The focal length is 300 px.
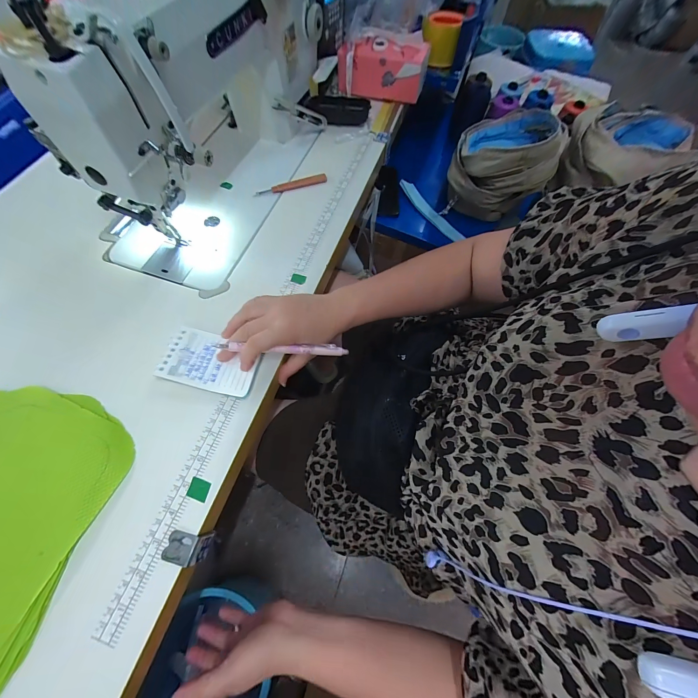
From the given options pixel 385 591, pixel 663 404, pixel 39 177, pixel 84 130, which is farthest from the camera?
pixel 385 591

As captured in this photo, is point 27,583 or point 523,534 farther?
point 27,583

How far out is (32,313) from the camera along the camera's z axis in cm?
42.0

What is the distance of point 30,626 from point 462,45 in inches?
41.78

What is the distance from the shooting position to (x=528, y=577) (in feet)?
0.587

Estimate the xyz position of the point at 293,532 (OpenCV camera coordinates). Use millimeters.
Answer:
(-177, 585, 947)

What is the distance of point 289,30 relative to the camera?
45.9 centimetres

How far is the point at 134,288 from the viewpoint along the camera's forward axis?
1.474 feet

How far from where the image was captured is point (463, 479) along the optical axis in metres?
0.235

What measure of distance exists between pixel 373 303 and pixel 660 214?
0.823ft

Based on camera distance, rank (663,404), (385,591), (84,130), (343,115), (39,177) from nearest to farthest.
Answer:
(663,404) → (84,130) → (39,177) → (343,115) → (385,591)

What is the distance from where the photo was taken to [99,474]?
0.304 metres

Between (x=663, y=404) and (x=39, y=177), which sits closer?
(x=663, y=404)

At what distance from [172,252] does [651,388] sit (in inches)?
20.88

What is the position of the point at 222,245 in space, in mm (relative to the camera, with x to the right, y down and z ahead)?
(-186, -153, 438)

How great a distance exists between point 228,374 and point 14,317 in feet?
1.138

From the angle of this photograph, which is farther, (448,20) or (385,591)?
(385,591)

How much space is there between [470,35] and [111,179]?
0.753m

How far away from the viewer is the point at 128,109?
10.70 inches

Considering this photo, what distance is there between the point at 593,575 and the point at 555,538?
0.021 meters

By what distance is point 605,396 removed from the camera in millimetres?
194

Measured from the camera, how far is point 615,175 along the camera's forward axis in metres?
0.537

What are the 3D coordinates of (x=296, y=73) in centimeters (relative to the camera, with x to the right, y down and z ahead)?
(-8.9, -47.0, 50.5)
